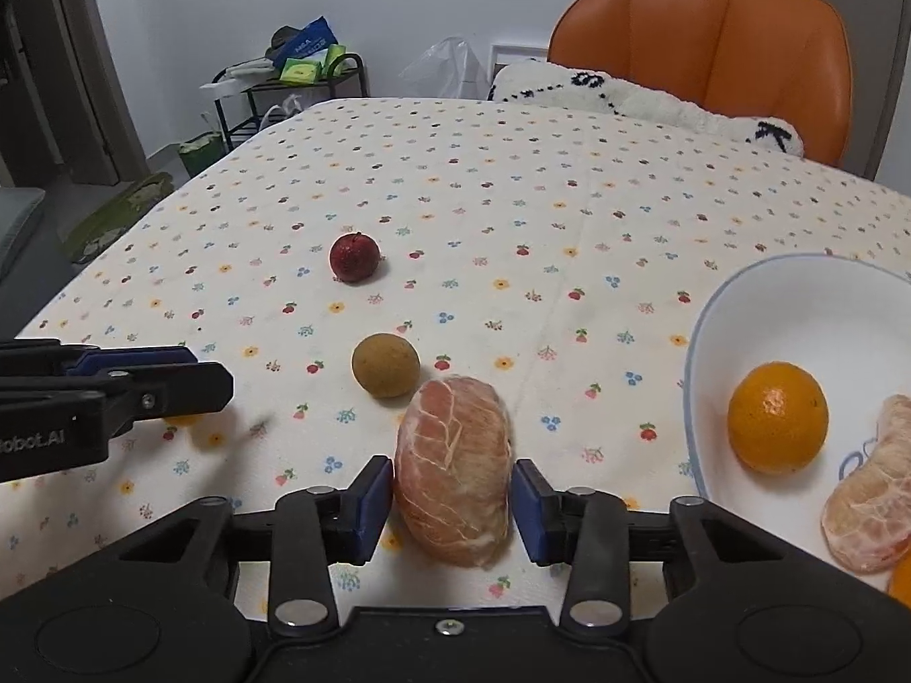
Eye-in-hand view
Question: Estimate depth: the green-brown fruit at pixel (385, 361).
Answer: 0.188 m, roughly.

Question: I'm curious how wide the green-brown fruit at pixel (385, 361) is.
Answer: 0.026 m

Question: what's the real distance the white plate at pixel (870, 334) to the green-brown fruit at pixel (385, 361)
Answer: 0.225 m

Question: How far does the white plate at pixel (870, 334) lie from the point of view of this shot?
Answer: About 0.177 m from the camera.

